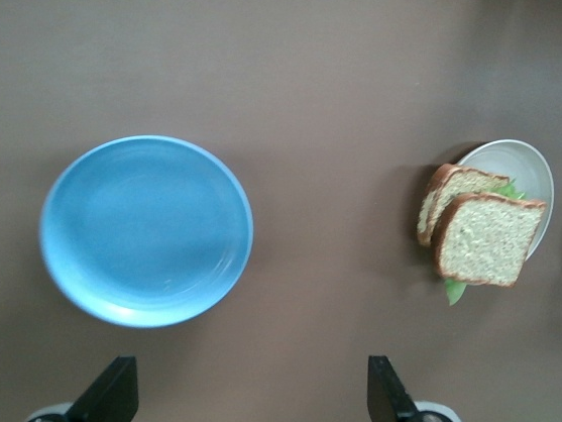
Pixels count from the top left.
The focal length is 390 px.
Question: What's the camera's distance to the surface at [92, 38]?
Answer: 354 millimetres.

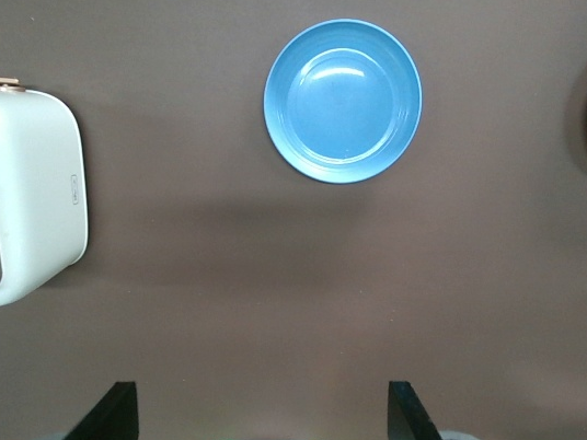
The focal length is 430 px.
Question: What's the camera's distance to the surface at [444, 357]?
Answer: 665 millimetres.

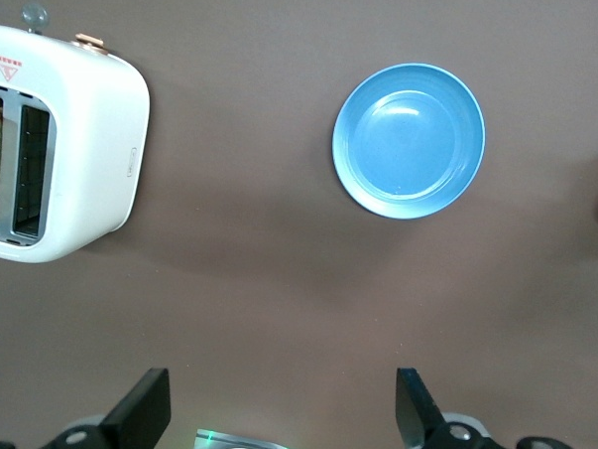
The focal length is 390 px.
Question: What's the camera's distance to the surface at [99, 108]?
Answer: 387 millimetres.

